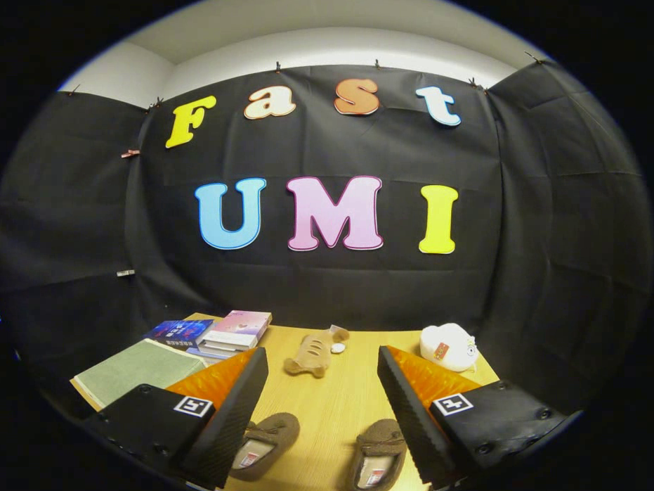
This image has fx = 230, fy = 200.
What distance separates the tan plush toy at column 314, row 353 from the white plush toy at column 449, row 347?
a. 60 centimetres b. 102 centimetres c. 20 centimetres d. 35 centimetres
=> d
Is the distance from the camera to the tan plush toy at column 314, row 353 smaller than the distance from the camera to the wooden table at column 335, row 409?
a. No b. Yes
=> a
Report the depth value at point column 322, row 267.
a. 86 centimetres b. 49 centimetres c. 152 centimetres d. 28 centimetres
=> a
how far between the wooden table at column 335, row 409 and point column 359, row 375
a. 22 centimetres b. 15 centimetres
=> b
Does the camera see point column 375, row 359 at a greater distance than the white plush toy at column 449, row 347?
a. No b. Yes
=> b
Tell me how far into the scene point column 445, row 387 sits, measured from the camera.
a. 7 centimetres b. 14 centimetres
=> a
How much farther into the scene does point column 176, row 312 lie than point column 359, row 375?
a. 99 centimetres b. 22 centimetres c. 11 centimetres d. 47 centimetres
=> d
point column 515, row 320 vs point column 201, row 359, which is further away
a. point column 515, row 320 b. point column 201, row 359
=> a
